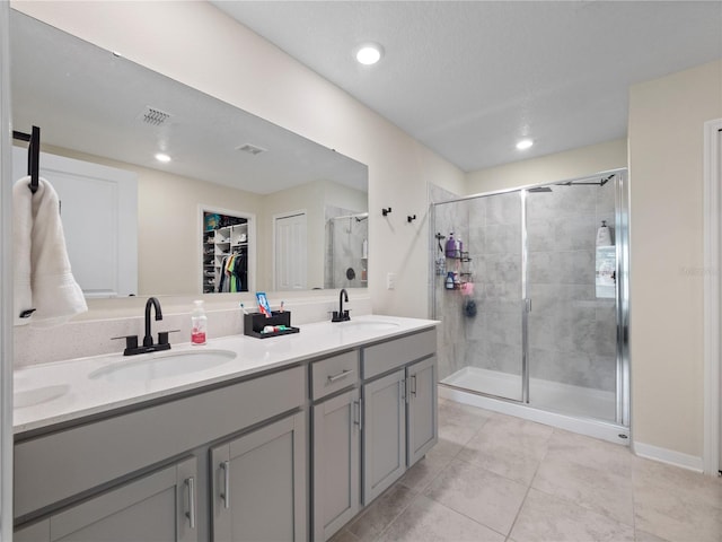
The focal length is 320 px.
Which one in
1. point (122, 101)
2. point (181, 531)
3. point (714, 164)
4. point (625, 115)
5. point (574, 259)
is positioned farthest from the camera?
point (574, 259)

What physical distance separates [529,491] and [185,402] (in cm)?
186

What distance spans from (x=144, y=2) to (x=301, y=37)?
2.37 feet

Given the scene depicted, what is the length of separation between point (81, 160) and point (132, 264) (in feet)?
1.35

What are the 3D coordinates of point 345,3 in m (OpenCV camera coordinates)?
(-0.07, -1.28, 1.55)

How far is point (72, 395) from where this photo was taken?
80 centimetres

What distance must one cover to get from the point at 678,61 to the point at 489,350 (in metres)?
2.78

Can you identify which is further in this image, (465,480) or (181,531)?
(465,480)

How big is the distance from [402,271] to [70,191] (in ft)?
7.22

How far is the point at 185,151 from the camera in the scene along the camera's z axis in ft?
4.82

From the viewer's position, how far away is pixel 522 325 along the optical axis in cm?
306

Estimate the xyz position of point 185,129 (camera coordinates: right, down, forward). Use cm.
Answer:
(-79, -64, 145)

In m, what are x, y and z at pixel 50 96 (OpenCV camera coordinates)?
(-1.09, -0.61, 1.13)

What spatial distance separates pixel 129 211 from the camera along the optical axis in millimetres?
1292

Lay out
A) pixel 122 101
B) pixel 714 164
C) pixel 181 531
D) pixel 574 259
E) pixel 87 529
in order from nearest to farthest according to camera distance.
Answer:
pixel 87 529
pixel 181 531
pixel 122 101
pixel 714 164
pixel 574 259

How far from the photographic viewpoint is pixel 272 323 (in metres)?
1.65

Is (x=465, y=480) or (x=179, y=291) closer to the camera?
(x=179, y=291)

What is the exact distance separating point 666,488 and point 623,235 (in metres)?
1.61

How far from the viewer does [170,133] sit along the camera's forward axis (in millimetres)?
1406

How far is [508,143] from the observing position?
3150 mm

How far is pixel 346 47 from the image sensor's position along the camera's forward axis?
183 centimetres

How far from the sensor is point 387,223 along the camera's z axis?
264cm

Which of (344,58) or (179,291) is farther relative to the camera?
(344,58)
